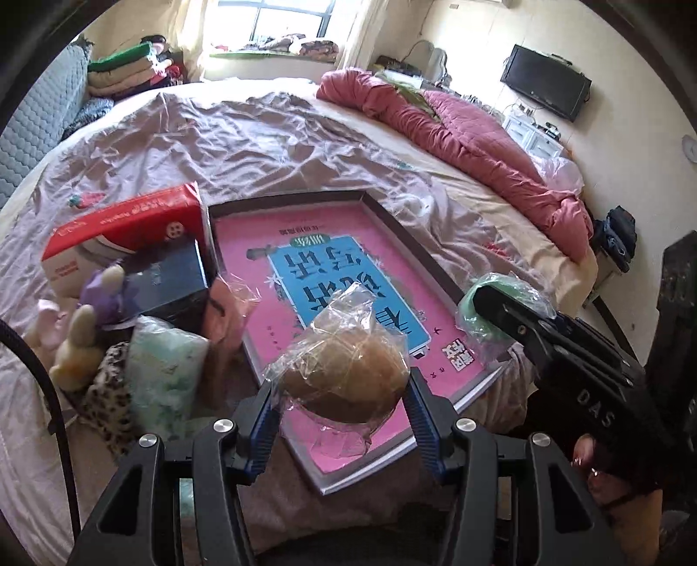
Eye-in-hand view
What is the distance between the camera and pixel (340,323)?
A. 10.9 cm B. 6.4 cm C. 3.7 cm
A
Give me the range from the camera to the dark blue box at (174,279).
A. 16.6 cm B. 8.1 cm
A
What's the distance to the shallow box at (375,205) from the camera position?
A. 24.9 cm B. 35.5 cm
B
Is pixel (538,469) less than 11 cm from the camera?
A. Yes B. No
A
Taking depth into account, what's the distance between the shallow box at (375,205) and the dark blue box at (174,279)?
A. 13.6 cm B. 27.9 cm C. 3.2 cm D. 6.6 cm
B
